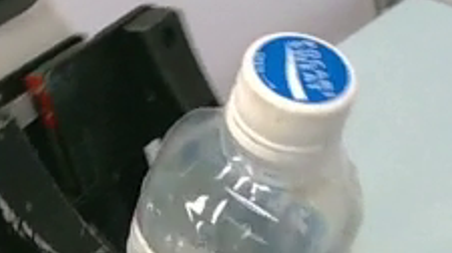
**With fingers that open to 6.9 cm, is the white cap seen at (x=292, y=95) too wide for the gripper to close around it? (Y/N)**
N

**What is the camera-frame offset (left/right, up/down, forward/back) of the blue-labelled bottle seen at (x=248, y=215) relative to the white cap seen at (x=292, y=95)?**
Left: 0.7 cm, down: 3.0 cm, forward: 2.5 cm

